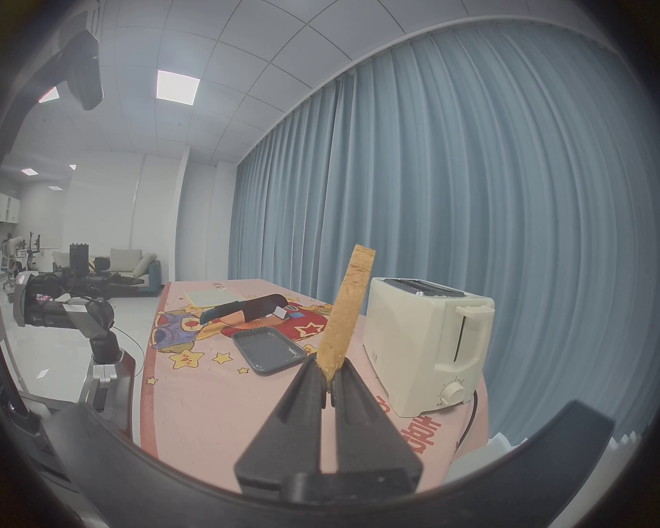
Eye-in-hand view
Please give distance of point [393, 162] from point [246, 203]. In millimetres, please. Best guess: 2707 mm.
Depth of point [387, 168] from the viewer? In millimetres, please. Around 1062 mm.
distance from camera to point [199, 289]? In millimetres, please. It's about 704 mm away.
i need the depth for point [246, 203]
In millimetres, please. Point [246, 203] sits about 2913 mm away.
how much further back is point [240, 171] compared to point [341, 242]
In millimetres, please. Point [240, 171] sits 2049 mm further back.
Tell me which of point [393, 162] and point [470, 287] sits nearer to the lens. point [470, 287]
